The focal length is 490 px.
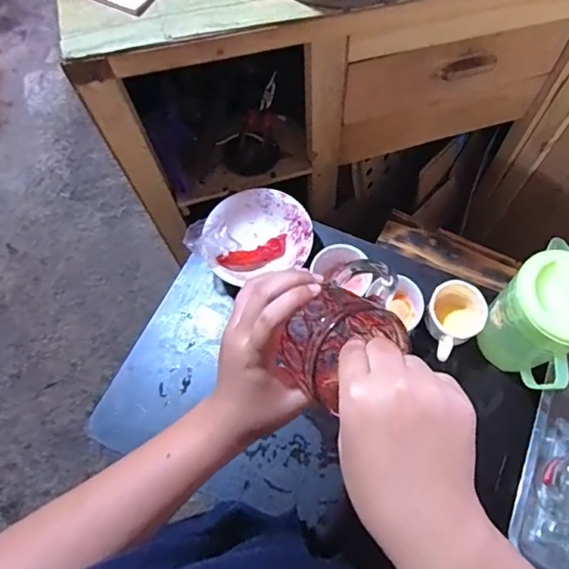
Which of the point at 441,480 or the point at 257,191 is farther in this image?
the point at 257,191

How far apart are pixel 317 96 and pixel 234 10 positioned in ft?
0.57

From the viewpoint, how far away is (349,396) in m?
0.28

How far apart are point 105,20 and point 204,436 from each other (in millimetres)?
473

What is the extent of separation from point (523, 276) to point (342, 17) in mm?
383

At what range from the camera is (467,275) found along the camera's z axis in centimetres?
85.3

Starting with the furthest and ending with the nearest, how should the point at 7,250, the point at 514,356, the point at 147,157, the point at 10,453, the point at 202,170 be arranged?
the point at 7,250, the point at 10,453, the point at 202,170, the point at 147,157, the point at 514,356

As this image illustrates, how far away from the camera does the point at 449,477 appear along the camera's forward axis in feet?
0.85

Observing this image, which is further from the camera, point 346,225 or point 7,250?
point 7,250

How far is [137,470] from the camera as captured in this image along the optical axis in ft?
1.34

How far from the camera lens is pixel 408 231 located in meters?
0.87

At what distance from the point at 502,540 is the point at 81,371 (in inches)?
52.36

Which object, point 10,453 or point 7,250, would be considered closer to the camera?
point 10,453

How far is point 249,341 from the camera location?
1.218 ft

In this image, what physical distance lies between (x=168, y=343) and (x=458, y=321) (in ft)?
1.32

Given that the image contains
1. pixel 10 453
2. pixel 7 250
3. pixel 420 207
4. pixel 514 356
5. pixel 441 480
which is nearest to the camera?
pixel 441 480

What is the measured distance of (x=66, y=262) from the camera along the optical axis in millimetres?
1505

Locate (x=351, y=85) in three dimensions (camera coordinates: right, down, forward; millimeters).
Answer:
(98, -291, 672)

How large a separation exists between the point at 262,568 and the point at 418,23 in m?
0.61

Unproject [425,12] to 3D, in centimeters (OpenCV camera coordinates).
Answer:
(18.4, -35.5, 57.2)

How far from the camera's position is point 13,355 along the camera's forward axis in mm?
1440

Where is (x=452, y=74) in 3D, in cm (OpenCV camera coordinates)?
(26.0, -32.3, 68.4)

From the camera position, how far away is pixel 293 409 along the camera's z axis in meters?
0.40
